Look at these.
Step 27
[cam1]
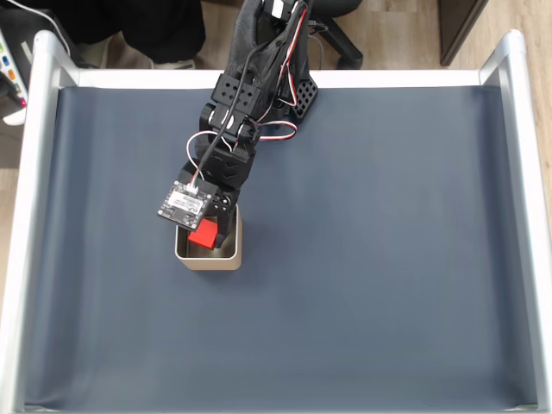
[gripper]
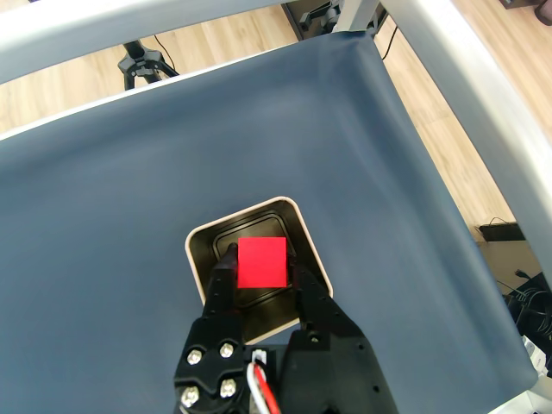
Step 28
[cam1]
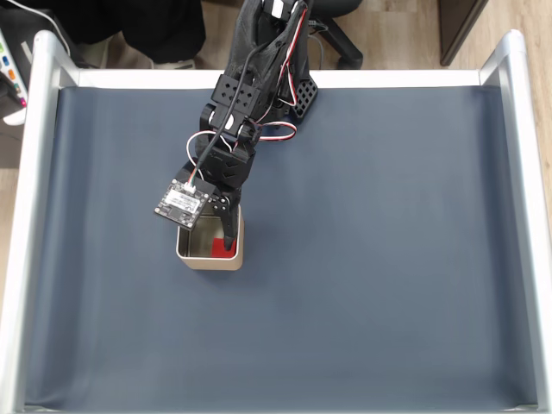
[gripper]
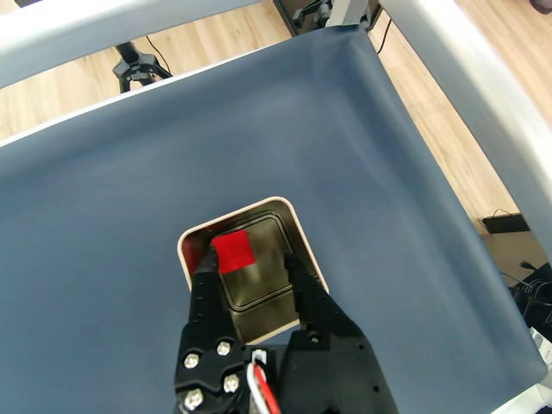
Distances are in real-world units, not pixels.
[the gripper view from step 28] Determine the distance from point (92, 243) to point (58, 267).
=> ~0.038 meters.
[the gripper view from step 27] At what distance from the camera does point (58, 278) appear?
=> ~0.182 meters.
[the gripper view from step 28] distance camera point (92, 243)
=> ~0.219 meters.
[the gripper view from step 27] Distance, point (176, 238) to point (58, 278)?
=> ~0.103 meters.
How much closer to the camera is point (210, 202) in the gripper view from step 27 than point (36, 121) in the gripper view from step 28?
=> 0.800 meters.
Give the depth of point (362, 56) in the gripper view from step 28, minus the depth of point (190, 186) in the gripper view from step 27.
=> 0.062 meters.
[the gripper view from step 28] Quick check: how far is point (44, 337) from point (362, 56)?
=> ~0.462 meters.
